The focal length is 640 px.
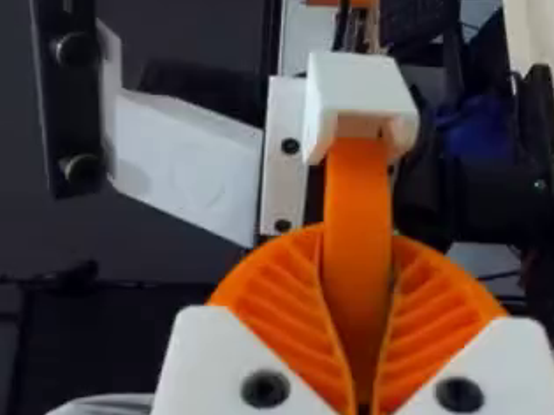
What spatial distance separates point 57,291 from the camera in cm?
209.3

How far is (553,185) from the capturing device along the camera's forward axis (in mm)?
412

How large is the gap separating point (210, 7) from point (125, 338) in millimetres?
1459

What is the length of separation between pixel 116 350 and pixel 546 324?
70.89 inches

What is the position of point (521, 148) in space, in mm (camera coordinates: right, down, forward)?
(180, -44, 459)

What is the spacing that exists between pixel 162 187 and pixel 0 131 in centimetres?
236.6

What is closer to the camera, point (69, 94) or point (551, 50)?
point (69, 94)

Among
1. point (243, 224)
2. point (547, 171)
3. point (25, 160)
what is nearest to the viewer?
point (243, 224)

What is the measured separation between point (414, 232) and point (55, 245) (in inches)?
84.91

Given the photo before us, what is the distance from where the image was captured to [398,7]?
1.001 metres

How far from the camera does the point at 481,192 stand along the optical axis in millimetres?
418

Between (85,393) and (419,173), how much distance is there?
1.831 meters

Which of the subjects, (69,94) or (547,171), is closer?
(69,94)

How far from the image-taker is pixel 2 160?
247.4 cm

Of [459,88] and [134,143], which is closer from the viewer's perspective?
[134,143]

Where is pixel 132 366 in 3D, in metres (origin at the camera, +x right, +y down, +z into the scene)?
(-0.437, 0.490, 2.022)

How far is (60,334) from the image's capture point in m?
2.062

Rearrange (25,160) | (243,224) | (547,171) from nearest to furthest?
1. (243,224)
2. (547,171)
3. (25,160)

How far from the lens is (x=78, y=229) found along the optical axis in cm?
238.8

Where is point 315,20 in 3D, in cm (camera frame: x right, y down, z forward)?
(17.2, -81.4, 280.6)

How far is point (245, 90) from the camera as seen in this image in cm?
36.2

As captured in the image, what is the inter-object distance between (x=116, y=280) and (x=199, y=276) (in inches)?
11.28

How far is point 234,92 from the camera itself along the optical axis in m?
0.362
